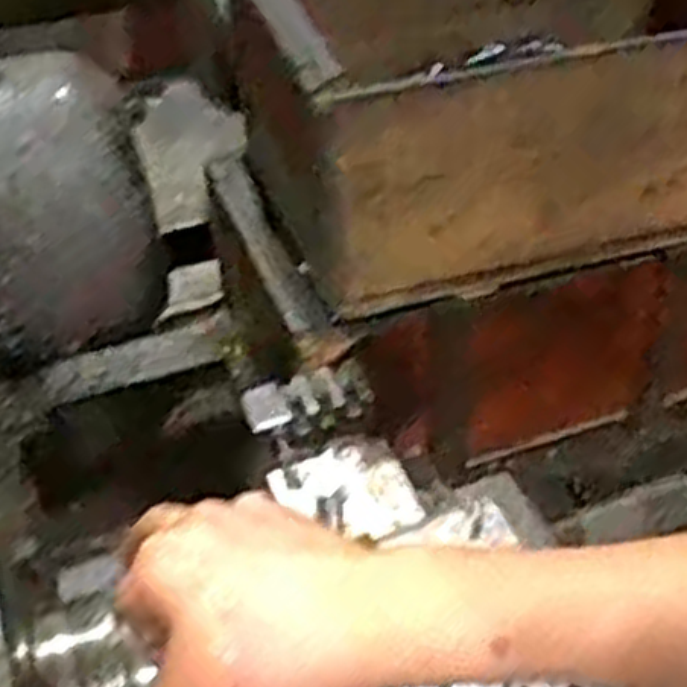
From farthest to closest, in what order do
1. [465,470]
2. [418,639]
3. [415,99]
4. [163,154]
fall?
[163,154], [465,470], [415,99], [418,639]

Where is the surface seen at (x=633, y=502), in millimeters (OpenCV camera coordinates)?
(165, 90, 620)

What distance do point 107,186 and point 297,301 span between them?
13.3cm

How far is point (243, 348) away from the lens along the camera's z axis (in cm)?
90.8

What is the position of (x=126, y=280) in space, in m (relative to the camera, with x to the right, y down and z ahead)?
(-0.136, -0.040, 0.712)

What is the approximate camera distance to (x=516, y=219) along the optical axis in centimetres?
67.2

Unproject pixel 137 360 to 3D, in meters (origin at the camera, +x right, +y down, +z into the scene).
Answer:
(-0.169, 0.014, 0.933)

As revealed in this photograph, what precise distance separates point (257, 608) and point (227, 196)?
0.481 meters

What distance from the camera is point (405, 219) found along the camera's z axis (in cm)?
63.6

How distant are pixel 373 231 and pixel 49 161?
0.193 metres

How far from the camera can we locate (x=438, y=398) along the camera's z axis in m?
0.755

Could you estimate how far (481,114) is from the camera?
0.619 meters

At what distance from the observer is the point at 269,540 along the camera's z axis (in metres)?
0.384

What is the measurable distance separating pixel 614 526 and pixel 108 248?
13.64 inches

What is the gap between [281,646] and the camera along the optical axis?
1.186 feet

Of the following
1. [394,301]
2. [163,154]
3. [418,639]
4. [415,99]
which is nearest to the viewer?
[418,639]

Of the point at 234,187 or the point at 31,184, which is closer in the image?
the point at 31,184

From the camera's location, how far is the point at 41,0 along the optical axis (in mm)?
1275

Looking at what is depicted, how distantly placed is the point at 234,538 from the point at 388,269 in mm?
294

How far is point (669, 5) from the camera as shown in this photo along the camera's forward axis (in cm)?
79.9

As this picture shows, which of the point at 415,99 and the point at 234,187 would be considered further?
the point at 234,187

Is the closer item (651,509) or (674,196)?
(651,509)

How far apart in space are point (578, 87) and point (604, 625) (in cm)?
37.8
